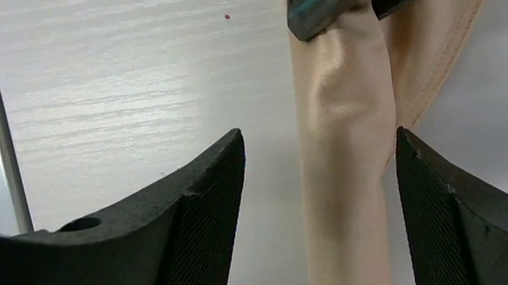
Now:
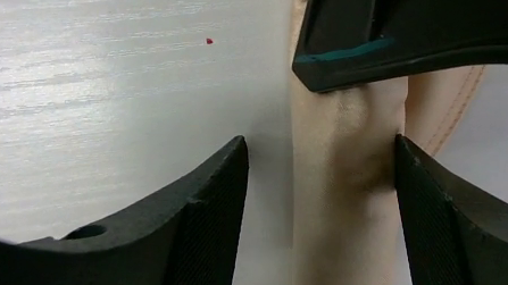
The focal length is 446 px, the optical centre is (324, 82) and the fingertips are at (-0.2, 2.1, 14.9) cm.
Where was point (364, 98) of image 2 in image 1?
[342, 41]
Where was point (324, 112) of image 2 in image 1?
[312, 62]
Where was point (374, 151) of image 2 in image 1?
[361, 107]
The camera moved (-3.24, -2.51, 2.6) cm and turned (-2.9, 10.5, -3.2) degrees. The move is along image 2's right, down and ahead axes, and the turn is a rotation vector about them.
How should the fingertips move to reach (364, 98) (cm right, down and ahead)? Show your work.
Match in image 1: (342, 41)
Lens distortion: small
Without the rotation = (342, 41) rotated by (2.9, -10.5, 3.2) degrees = (263, 16)
Disparity in x = 263 − 364 = -101 px
Pixels from centre = 263 − 324 = -61 px
Depth = (focal length × move right − pixels from centre × move ahead) ÷ disparity = (446 × (-3.24) − (-61) × 2.6) ÷ (-101) = (-1445.04 − (-158.6)) ÷ (-101) = -1286.44 ÷ (-101) = 12.7 cm
Right of the camera = (x − centre x) × depth ÷ focal length = (364 − 324) × 12.7 ÷ 446 = 1.1 cm
Down from the camera = (y − centre y) × depth ÷ focal length = (98 − 82) × 12.7 ÷ 446 = 0.5 cm
Offset = (right, down, depth) − fingertips = (1.1, 0.5, 12.7) − (-0.2, 2.1, 14.9) = (1.3, -1.6, -2.2) cm
Between the fingers? no
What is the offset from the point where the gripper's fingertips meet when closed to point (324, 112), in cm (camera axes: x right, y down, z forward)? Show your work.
Match in image 1: (312, 62)
Lens distortion: small
Without the rotation = (312, 62) rotated by (2.9, -10.5, 3.2) degrees = (231, 36)
Disparity in x = 231 − 324 = -93 px
Pixels from centre = 231 − 324 = -93 px
Depth = (focal length × move right − pixels from centre × move ahead) ÷ disparity = (446 × (-3.24) − (-93) × 2.6) ÷ (-93) = (-1445.04 − (-241.8)) ÷ (-93) = -1203.24 ÷ (-93) = 12.9 cm
Right of the camera = (x − centre x) × depth ÷ focal length = (324 − 324) × 12.9 ÷ 446 = 0.0 cm
Down from the camera = (y − centre y) × depth ÷ focal length = (112 − 82) × 12.9 ÷ 446 = 0.9 cm
Offset = (right, down, depth) − fingertips = (0.0, 0.9, 12.9) − (-0.2, 2.1, 14.9) = (0.2, -1.2, -2.0) cm
Between the fingers? no
